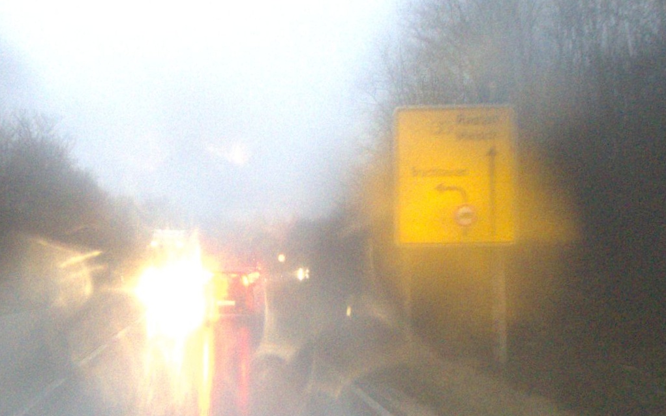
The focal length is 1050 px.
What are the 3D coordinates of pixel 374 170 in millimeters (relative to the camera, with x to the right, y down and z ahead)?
(763, -672, 20031)

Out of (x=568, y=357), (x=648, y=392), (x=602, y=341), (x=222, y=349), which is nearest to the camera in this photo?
(x=648, y=392)

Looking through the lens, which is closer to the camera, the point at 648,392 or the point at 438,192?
the point at 648,392

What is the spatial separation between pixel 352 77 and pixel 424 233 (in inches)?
122

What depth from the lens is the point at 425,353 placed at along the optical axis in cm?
1984

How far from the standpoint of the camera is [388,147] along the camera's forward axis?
20.0 metres

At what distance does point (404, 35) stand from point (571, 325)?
6188 mm

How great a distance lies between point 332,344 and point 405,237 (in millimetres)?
2351

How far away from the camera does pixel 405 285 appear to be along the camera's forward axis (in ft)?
65.5

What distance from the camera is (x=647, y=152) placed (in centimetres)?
1709

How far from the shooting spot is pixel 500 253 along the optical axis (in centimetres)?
2006

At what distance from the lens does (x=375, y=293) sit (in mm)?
20016

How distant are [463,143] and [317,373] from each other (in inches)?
195

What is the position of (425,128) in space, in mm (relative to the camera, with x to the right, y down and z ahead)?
(1711, -1403, 20027)

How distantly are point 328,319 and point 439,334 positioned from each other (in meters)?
2.58

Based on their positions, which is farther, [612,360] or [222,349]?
[222,349]

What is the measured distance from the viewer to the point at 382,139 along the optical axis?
65.9 ft

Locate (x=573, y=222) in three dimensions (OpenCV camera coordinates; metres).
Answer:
(4.39, 0.26, 19.92)

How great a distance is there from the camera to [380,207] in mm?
20057

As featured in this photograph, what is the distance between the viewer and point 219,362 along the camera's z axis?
28.6m

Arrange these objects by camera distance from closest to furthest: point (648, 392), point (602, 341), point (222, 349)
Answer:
point (648, 392)
point (602, 341)
point (222, 349)

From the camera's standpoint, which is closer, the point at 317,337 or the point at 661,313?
the point at 661,313

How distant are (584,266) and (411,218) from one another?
5.99 metres
